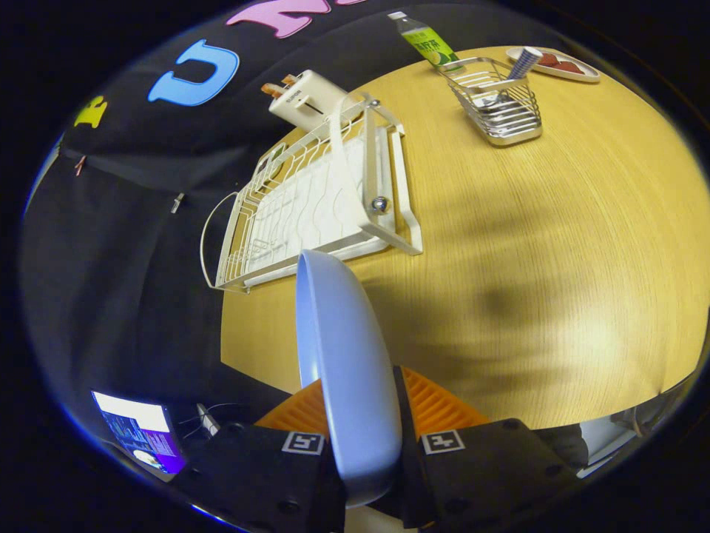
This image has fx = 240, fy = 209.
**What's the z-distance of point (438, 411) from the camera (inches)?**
3.1 in

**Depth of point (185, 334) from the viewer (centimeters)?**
76.6 cm

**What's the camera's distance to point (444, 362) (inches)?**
7.8 in

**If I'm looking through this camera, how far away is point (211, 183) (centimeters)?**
88.9 cm

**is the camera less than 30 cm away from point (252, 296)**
No

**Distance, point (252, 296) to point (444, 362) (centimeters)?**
41.8 cm

